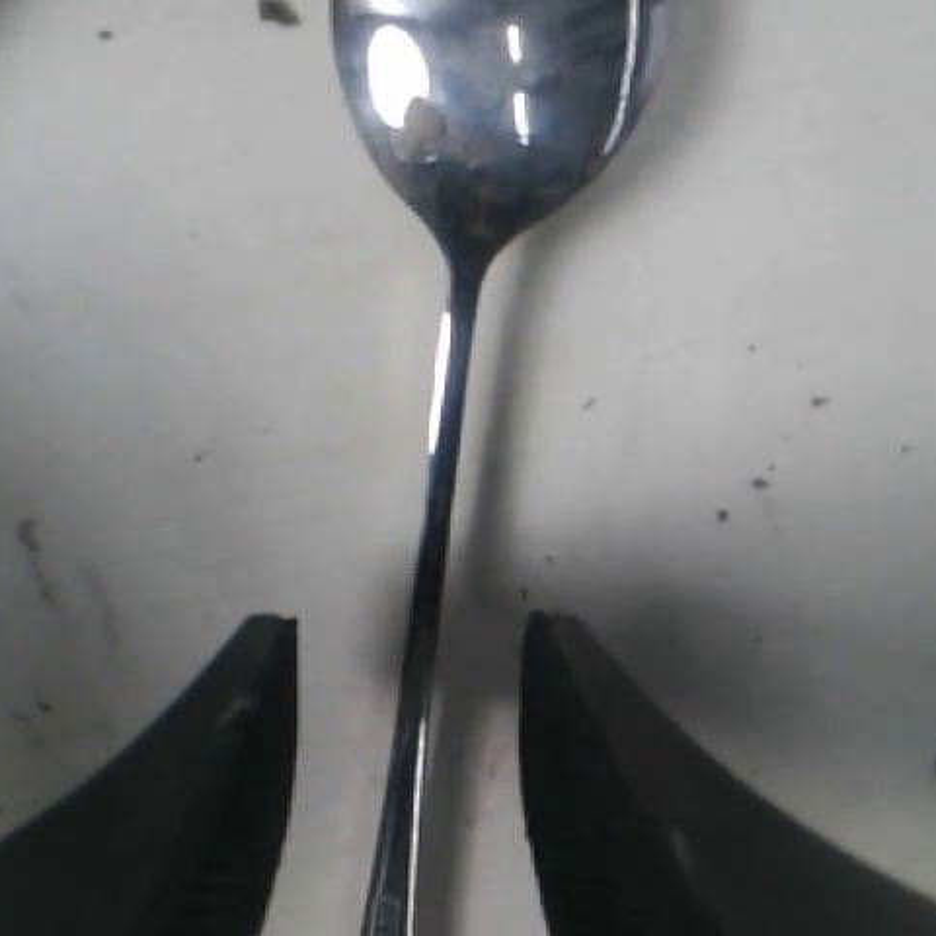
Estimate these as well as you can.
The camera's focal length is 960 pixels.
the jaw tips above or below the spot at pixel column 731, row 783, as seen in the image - above
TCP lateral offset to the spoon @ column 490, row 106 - 9 millimetres to the right
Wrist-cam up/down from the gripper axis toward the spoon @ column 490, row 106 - up
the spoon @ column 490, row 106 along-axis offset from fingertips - 11 millimetres
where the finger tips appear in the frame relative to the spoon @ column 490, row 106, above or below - below
